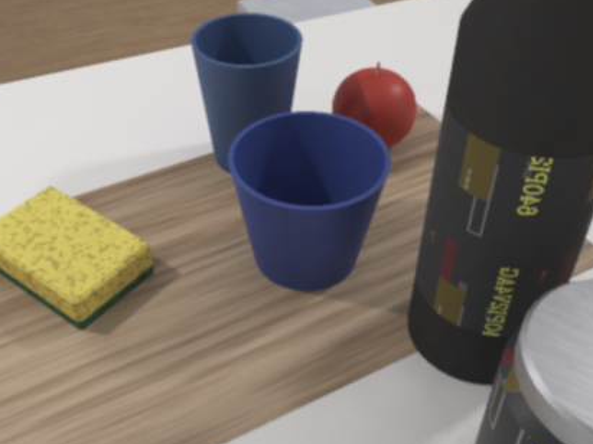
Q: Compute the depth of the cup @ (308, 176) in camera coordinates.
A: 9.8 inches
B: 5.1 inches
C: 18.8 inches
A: C
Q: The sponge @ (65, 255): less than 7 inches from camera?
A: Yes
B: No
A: B
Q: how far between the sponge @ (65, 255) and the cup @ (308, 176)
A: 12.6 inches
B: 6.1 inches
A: B
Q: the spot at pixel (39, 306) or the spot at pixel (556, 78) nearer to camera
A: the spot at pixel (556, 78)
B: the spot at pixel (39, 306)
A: A
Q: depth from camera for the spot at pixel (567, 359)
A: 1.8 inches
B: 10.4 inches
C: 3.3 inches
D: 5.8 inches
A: B
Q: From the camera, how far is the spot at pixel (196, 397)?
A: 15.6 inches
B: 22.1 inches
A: A
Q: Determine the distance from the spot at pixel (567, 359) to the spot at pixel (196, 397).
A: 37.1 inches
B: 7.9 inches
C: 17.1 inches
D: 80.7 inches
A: B
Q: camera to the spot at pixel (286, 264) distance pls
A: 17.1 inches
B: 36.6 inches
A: A
